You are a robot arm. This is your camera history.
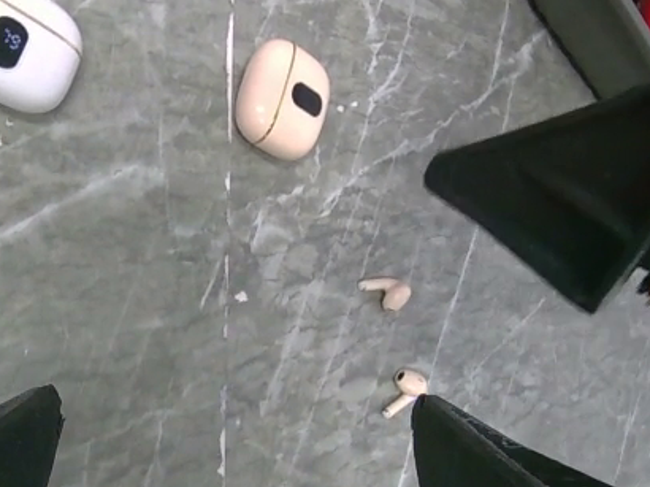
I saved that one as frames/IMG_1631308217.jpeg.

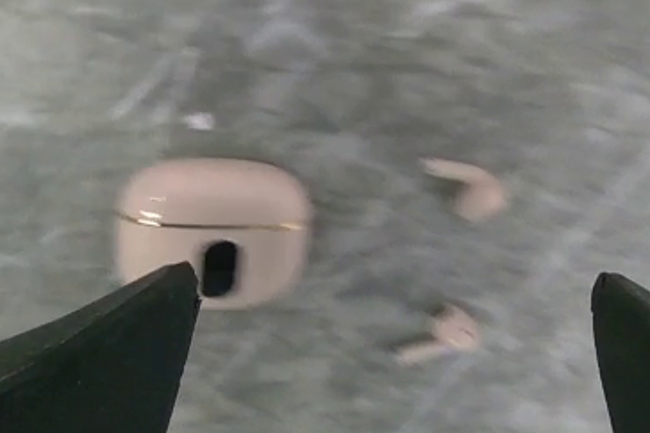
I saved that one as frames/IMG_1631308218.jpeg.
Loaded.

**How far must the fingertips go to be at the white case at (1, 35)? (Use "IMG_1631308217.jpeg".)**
17.1 cm

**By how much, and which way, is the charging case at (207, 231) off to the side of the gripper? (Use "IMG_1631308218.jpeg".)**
5.4 cm to the left

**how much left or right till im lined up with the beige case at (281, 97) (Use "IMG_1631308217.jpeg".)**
1.4 cm to the right

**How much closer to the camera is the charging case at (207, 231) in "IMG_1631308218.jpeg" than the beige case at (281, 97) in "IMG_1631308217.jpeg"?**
9.5 cm

